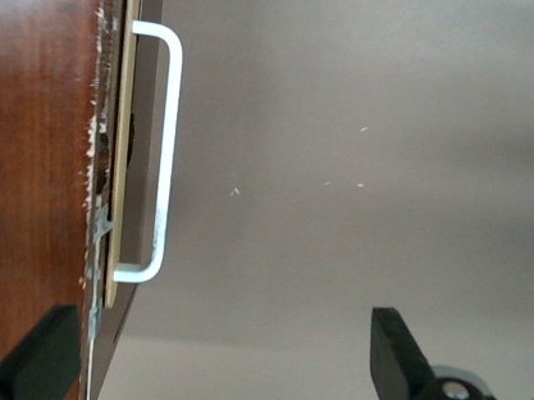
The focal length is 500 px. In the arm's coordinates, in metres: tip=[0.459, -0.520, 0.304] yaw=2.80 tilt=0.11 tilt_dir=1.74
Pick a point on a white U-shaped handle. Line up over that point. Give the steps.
White U-shaped handle: at (164, 148)
Where the gripper would land: (227, 151)
Offset right in the image ≈ -0.038 m
Offset up in the image ≈ 0.034 m
Image right, in the arm's axes = (cos(yaw), sin(yaw)) = (cos(2.80), sin(2.80)) = (-0.942, 0.335)
Image up, in the arm's axes = (-sin(yaw), cos(yaw)) = (-0.335, -0.942)
Move = offset right × image right + offset up × image up = -0.038 × (-0.942, 0.335) + 0.034 × (-0.335, -0.942) = (0.024, -0.045) m
Goal = tip + move = (0.459, -0.520) + (0.024, -0.045) = (0.483, -0.565) m
Length of the move = √(0.024² + (-0.045)²) = 0.051 m
Lined up before the move (within 0.02 m)? 0.051 ≥ 0.02, so no
